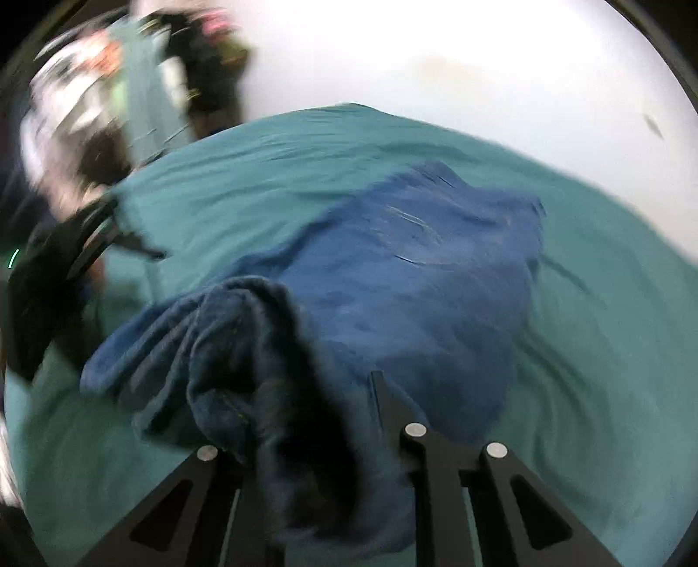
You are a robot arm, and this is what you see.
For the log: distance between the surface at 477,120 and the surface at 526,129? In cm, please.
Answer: 15.5
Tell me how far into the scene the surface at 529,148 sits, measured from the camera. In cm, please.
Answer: 56.0
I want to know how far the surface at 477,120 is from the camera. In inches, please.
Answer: 23.8
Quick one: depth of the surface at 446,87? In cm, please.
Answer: 58.3
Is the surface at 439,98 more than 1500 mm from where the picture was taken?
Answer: No.
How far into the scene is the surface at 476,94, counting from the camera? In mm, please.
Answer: 549
